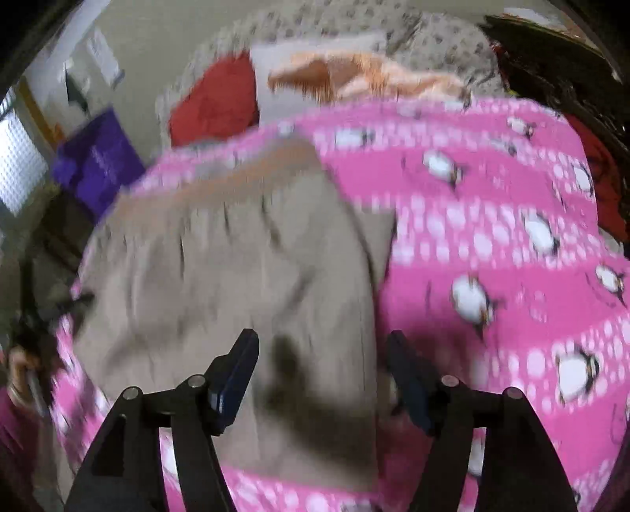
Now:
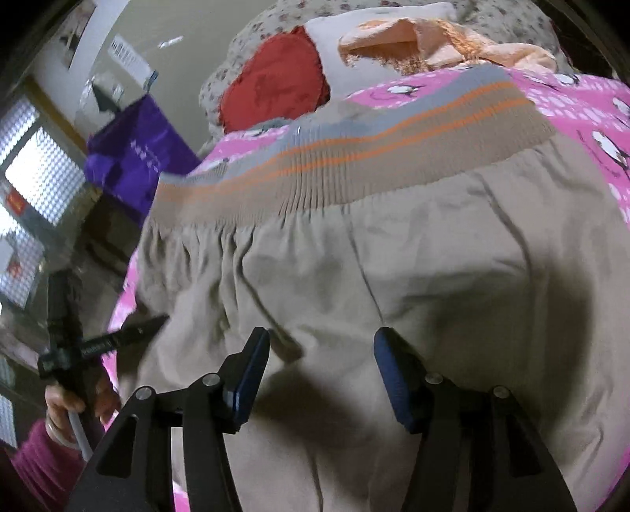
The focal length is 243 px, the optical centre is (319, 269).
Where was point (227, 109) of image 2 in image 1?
[175, 123]
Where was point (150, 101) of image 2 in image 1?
[112, 116]
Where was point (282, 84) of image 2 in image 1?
[221, 106]
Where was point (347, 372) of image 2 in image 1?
[193, 308]
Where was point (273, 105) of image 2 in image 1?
[212, 125]
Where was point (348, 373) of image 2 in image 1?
[193, 308]
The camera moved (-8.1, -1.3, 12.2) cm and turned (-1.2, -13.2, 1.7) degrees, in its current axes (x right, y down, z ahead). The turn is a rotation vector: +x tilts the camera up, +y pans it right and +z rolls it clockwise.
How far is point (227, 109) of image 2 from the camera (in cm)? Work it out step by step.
Same point in image 1: (175, 123)
Lens distortion: too large to triangulate
Depth by eye ≈ 59.9 cm
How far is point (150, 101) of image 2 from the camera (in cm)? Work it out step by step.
Same point in image 1: (112, 116)
Lens distortion: too large to triangulate
Depth by eye ≈ 39.2 cm
